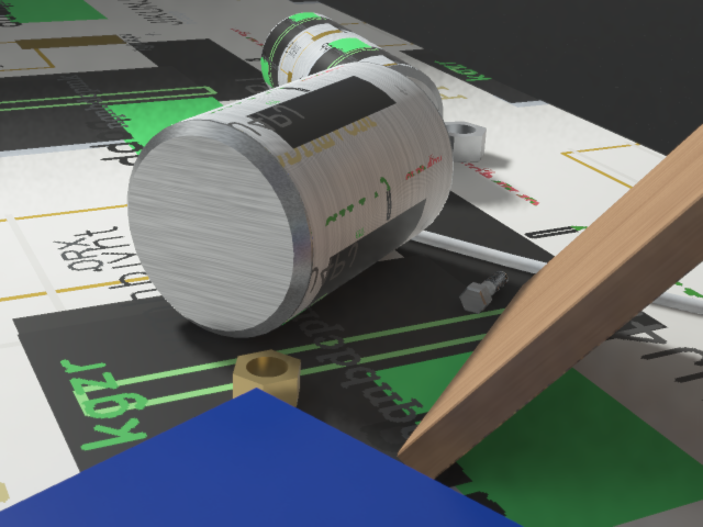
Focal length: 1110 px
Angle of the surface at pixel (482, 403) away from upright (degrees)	0
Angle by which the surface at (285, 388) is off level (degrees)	90
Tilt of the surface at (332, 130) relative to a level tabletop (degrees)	35
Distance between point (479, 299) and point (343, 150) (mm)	76
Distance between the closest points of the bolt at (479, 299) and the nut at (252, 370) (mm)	82
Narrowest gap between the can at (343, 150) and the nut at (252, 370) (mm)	14
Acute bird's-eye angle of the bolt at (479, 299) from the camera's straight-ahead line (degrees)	30
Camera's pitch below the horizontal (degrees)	24
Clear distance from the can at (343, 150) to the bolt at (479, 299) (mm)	30
